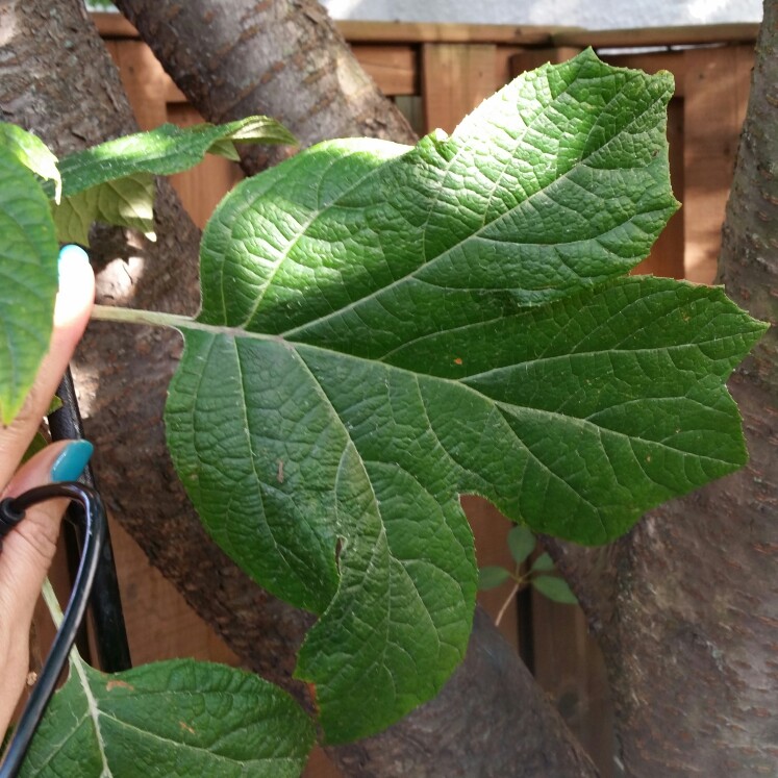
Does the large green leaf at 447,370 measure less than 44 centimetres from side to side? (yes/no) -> Yes.
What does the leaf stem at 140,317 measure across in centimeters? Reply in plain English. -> To fit around the leaf stem at 140,317, the fingers should spread 0.5 centimetres.
